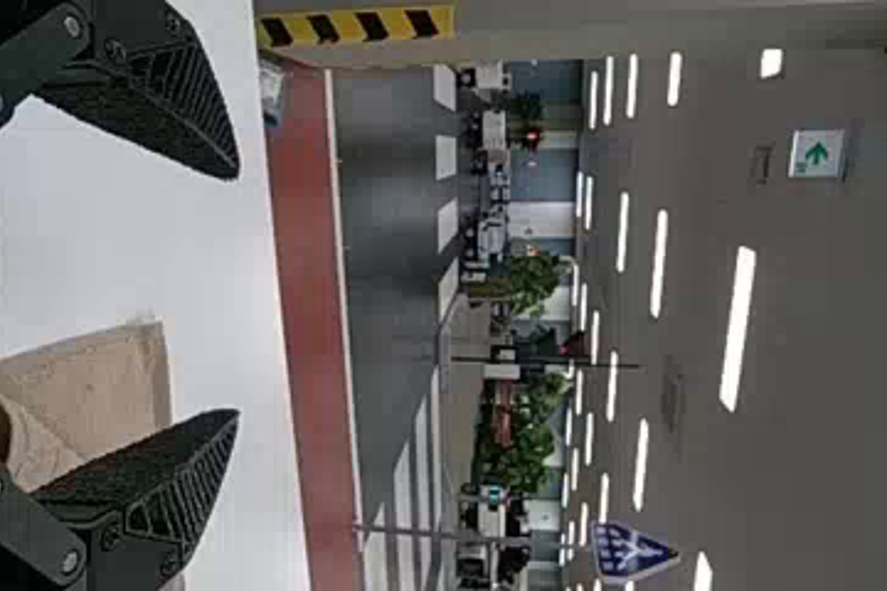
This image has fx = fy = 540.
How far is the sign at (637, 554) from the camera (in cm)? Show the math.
Real size ≈ 49.0 cm
Edge pixels: (595, 554), (678, 554)
Size in pixels = 678 − 595 = 83 px
Depth = focal length × real size / size in pixels = 540 × 49.0 / 83 = 318.8 cm
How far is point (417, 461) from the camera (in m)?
5.641
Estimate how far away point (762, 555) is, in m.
3.537
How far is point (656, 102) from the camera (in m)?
6.637
